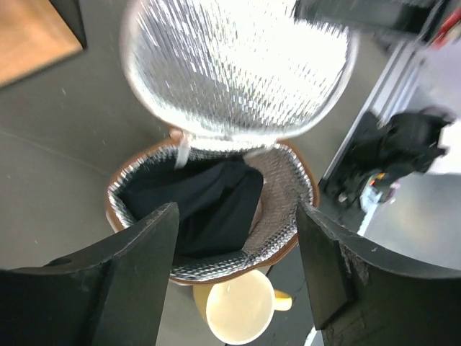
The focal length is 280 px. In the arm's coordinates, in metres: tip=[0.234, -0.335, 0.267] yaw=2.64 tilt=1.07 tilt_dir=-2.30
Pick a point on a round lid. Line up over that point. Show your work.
Round lid: at (227, 70)
Going straight down, the gripper lands at: (190, 212)
Gap right in the picture ~ 0.007 m
Gap up in the picture ~ 0.099 m
Picture right, in the arm's axes = (cos(yaw), sin(yaw)) = (cos(2.64), sin(2.64)) = (-0.877, 0.481)
Picture up, in the arm's axes = (-sin(yaw), cos(yaw)) = (-0.481, -0.877)
Move = gap right * picture right + gap up * picture up = 0.007 * (-0.877, 0.481) + 0.099 * (-0.481, -0.877) = (-0.054, -0.083) m
New position = tip + move = (0.234, -0.335) + (-0.054, -0.083) = (0.180, -0.418) m
Distance to move = sqrt((-0.054)**2 + (-0.083)**2) = 0.099 m
Already lined up (within 0.02 m)? 0.099 >= 0.02, so no
